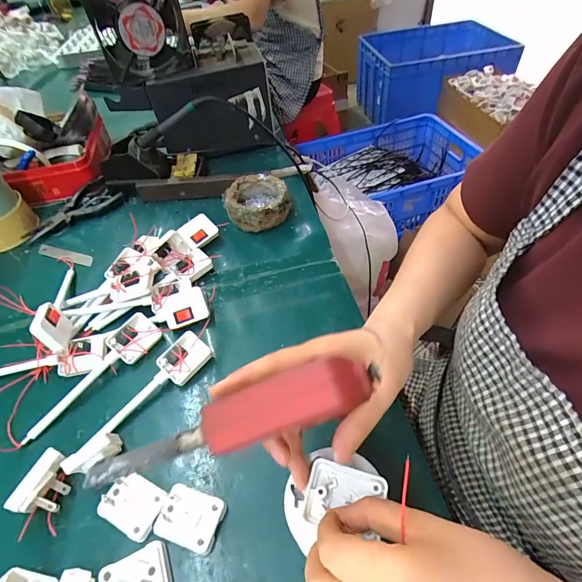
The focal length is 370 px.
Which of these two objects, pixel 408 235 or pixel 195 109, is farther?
pixel 408 235

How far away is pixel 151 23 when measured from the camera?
19.57 inches

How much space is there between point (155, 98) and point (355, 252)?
1.624 feet

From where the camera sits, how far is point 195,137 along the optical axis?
1.894 feet

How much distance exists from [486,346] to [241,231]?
1.173 feet

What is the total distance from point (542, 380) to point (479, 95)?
1746 mm

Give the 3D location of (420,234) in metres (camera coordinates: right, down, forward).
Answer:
(0.138, -0.060, 0.391)

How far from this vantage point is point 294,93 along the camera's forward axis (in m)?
1.227

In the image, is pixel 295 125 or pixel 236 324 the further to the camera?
pixel 295 125

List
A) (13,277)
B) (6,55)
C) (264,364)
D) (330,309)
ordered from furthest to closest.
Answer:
(6,55) > (13,277) > (330,309) > (264,364)

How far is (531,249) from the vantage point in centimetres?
24.7

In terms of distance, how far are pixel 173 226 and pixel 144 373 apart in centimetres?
24.0

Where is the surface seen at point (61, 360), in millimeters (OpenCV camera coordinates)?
(-242, 73, 386)

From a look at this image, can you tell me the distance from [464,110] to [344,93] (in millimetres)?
637

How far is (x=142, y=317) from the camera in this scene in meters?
0.407

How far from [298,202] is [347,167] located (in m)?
0.843

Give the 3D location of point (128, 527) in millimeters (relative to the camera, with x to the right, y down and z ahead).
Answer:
(-128, 186, 287)

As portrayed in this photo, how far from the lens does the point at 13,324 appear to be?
1.439 feet

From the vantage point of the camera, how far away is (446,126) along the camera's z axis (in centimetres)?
139.2

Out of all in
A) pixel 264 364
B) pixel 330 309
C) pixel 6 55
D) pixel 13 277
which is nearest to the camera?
pixel 264 364

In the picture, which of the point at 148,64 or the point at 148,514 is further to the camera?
the point at 148,64

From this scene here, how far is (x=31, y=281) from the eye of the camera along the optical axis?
50.7 centimetres

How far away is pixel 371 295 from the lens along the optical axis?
0.907 meters
